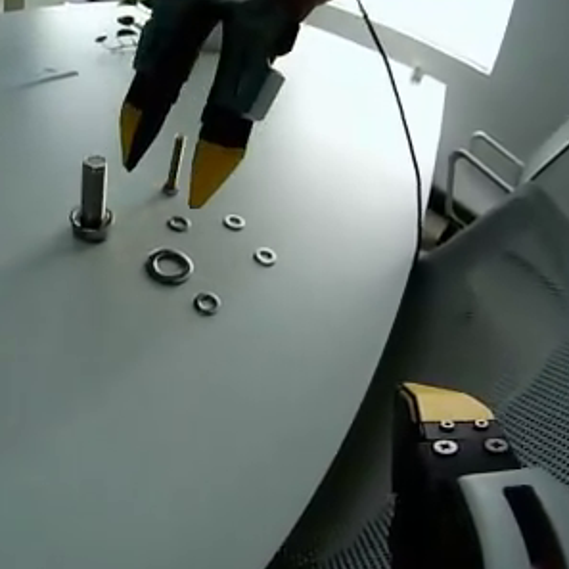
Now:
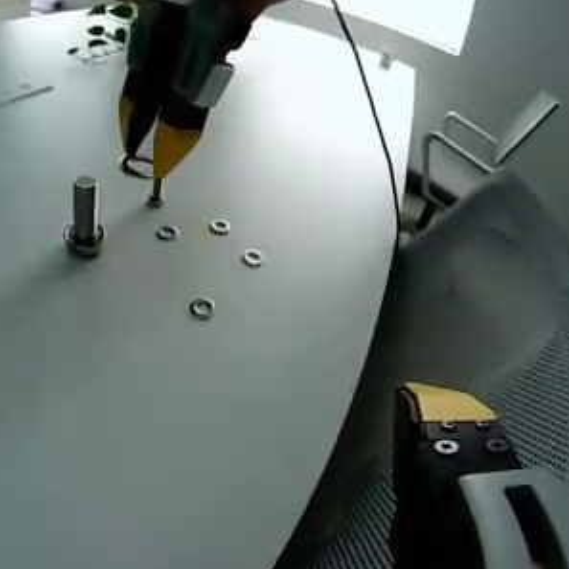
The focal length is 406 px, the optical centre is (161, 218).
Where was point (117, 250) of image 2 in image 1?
[125, 236]
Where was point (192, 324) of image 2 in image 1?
[196, 319]
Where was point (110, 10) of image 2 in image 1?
[141, 1]
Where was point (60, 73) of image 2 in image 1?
[86, 60]
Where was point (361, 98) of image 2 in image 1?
[391, 108]
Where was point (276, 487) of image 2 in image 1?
[266, 499]
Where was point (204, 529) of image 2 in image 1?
[182, 537]
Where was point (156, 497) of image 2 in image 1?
[135, 496]
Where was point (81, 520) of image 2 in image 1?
[52, 512]
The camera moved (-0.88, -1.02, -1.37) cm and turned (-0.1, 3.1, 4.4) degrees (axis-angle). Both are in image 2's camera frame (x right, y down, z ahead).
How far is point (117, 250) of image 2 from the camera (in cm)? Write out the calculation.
In image 1: (125, 236)
Lens distortion: small
Corrected for the turn = (125, 236) rotated by (0.1, -3.1, -4.4) degrees = (104, 239)
Disparity in x = 104 - 117 = -13 px
Pixels from centre = 104 - 161 = -57 px
Depth = (focal length · move right - pixels from centre · move ahead) / disparity = (406 · (-0.88) - (-57) · (-1.37)) / (-13) = (-357.28 - 78.09) / (-13) = -435.37 / (-13) = 33.5 cm
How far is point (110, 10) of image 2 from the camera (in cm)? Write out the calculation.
In image 1: (141, 1)
Lens distortion: too large to triangulate
Depth by eye ≈ 83.2 cm
